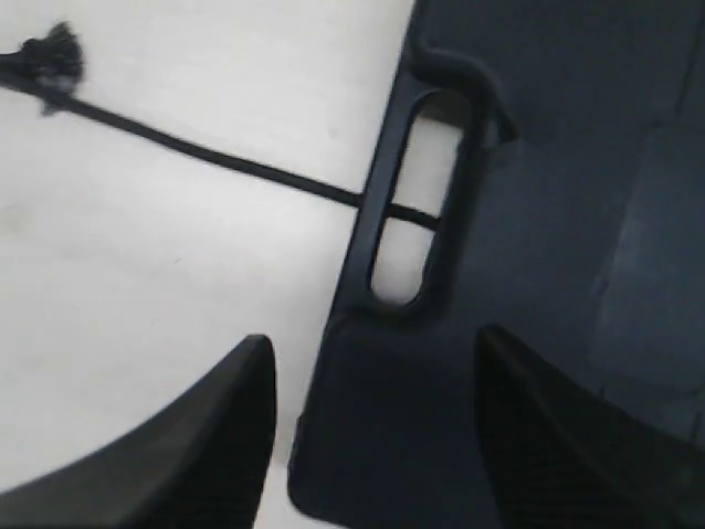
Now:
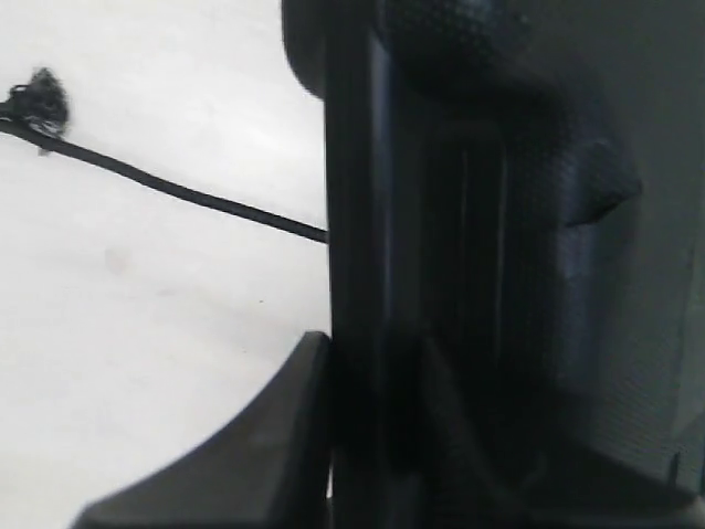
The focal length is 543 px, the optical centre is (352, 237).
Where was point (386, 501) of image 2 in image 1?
moved
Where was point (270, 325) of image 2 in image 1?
[186, 288]
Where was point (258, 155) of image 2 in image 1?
[175, 99]
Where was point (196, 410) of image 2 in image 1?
[95, 392]
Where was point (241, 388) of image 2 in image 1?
[151, 363]
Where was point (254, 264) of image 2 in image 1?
[169, 219]
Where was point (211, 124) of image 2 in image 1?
[123, 65]
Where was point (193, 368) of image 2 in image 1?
[94, 342]
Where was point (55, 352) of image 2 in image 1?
out of view
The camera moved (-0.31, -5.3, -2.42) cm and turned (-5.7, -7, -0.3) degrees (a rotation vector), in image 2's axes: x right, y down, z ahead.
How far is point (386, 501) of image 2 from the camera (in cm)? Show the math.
In image 1: it moved, so can't triangulate
Depth: about 9.8 cm
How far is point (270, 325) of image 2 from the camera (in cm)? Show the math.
In image 1: (186, 288)
Lens distortion: small
With the camera's turn undone = (186, 288) rotated by (5.7, 7, 0.3) degrees = (257, 232)
Shift in y = 232 - 325 = -93 px
Pixels from centre = 232 - 237 = -5 px
Depth = (focal length * move down - pixels from centre * move ahead) / shift = (543 * (-5.3) - (-5) * (-2.42)) / (-93) = (-2877.9 - 12.1) / (-93) = -2890 / (-93) = 31.1 cm
